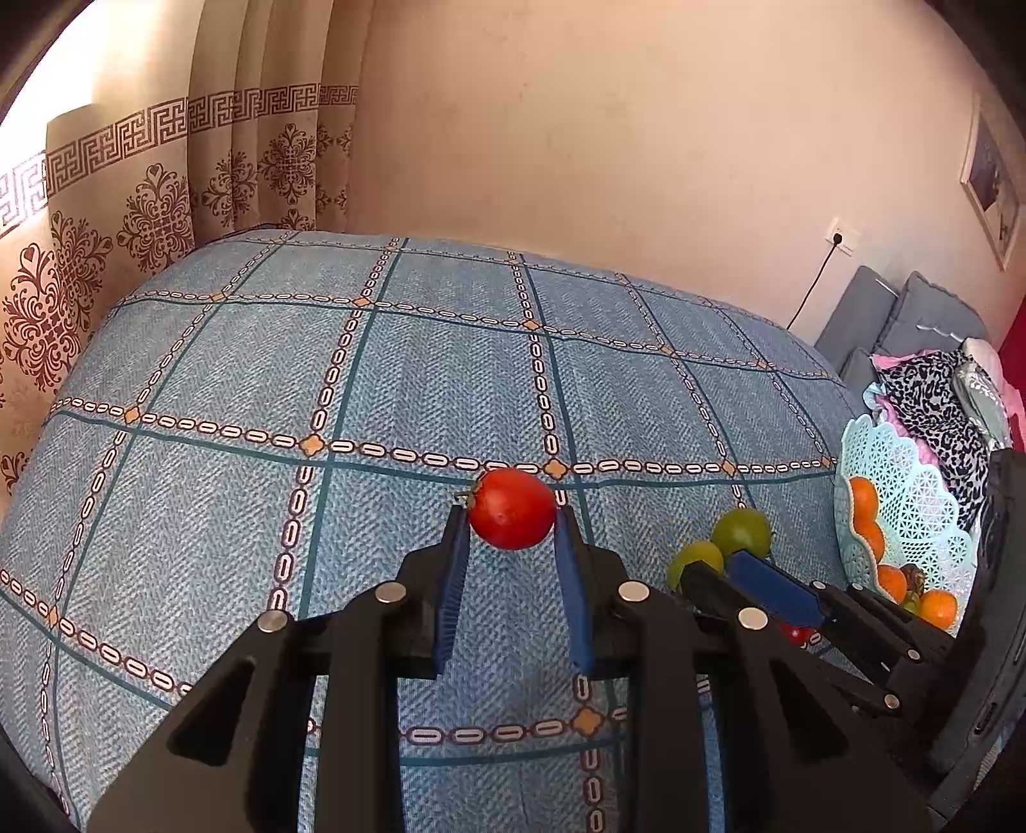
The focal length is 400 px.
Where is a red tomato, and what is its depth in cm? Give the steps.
Location: (511, 507)
Opposite edges: (473, 490), (549, 528)
Size in pixels = √((549 − 473)² + (528 − 490)²) = 85 px
Actual size ≈ 2.6 cm
Depth = focal length × actual size ÷ size in pixels = 400 × 2.6 ÷ 85 = 12.2 cm
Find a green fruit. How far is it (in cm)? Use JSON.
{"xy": [742, 527], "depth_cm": 17.6}
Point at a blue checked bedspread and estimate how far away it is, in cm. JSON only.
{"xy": [276, 420], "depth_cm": 18.3}
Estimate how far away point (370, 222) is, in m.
0.925
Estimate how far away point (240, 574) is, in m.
0.128
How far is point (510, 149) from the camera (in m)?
0.810
